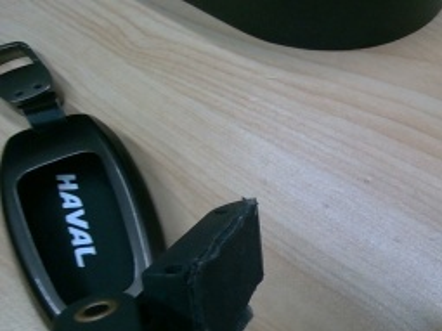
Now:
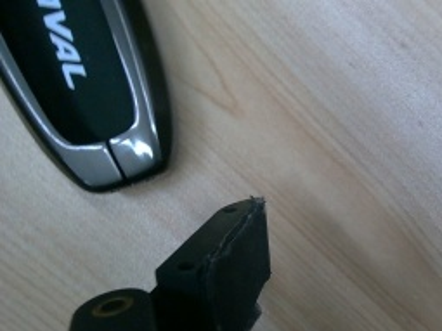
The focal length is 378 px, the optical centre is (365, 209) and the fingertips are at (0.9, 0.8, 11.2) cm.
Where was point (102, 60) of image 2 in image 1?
[111, 237]
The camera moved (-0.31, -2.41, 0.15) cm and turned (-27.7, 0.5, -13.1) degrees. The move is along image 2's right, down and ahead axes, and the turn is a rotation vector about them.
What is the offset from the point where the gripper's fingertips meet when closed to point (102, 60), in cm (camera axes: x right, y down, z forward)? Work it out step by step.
Match in image 1: (111, 237)
Lens distortion: small
Corrected for the turn = (111, 237) rotated by (27.7, -0.5, 13.1) degrees = (96, -25)
Disparity in y = -25 - 60 = -85 px
Pixels from centre = -25 - 209 = -234 px
Depth = (focal length * move down - pixels from centre * move ahead) / disparity = (378 * (-2.41) - (-234) * 0.15) / (-85) = (-910.98 - (-35.1)) / (-85) = -875.88 / (-85) = 10.3 cm
Right of the camera = (x - centre x) * depth / focal length = (102 - 365) * 10.3 / 378 = -7.2 cm
Down from the camera = (y - centre y) * depth / focal length = (60 - 209) * 10.3 / 378 = -4.1 cm
From the fingertips = (right, down, depth) - fingertips = (-7.2, -4.1, 10.3) - (0.9, 0.8, 11.2) = (-8.1, -4.9, -0.9) cm
Would the fingertips close on that exact spot? no
